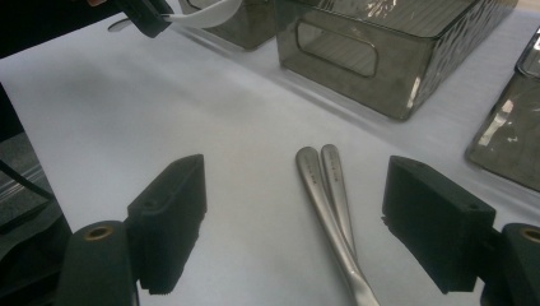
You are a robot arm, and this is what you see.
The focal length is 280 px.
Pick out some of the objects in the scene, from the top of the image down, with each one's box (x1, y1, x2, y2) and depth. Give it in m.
1. clear gray plastic bin: [275, 0, 517, 120]; 0.201 m
2. clear gray plastic bin: [180, 0, 275, 51]; 0.315 m
3. clear gray plastic bin: [466, 29, 540, 191]; 0.173 m
4. silver metal utensil: [321, 144, 357, 256]; 0.217 m
5. silver metal utensil: [295, 147, 380, 306]; 0.217 m

